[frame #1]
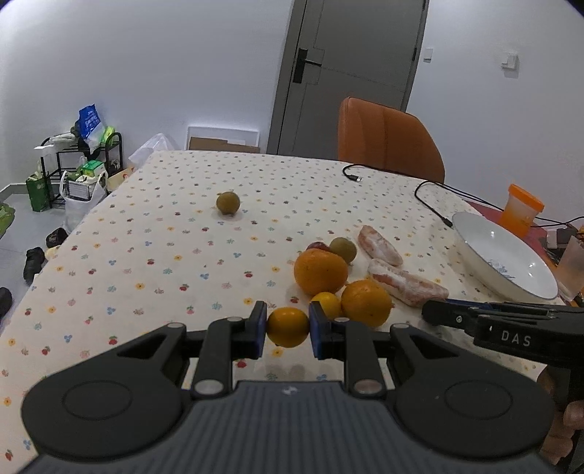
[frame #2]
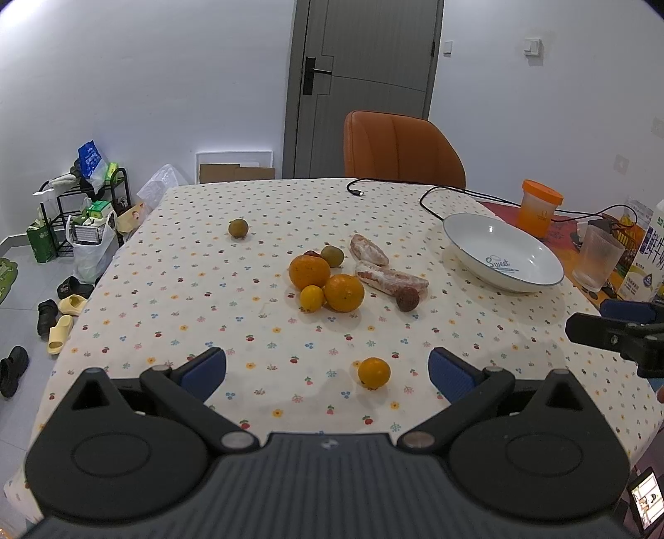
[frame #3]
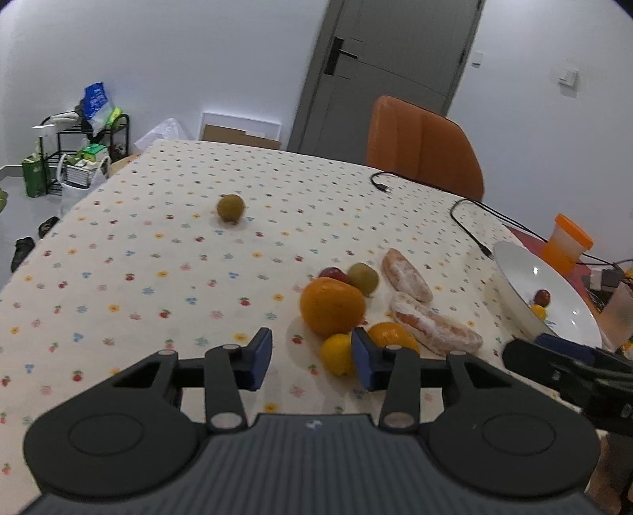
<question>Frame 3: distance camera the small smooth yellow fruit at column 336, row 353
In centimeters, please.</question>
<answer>16.6 cm from the camera.</answer>
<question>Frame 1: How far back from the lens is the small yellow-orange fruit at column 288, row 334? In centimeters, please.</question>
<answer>Approximately 12.6 cm.</answer>
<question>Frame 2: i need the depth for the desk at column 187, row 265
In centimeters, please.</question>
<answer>Roughly 35.1 cm.</answer>
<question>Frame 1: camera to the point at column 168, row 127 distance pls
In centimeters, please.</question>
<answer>I'd estimate 149.9 cm.</answer>
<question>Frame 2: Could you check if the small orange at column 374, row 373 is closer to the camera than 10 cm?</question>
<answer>no</answer>
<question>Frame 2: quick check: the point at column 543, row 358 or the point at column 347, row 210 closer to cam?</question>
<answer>The nearer one is the point at column 543, row 358.</answer>
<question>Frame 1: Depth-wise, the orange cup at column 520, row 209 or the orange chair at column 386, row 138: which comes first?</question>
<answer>The orange cup, I think.</answer>
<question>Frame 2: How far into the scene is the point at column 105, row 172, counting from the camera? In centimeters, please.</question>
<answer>Estimated at 138.6 cm.</answer>
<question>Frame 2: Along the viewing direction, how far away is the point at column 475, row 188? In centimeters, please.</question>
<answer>It's roughly 140.0 cm from the lens.</answer>
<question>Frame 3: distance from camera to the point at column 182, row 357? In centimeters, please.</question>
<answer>About 15.5 cm from the camera.</answer>
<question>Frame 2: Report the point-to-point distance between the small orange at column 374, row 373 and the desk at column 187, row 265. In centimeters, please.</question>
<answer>Somewhere around 25.7 cm.</answer>
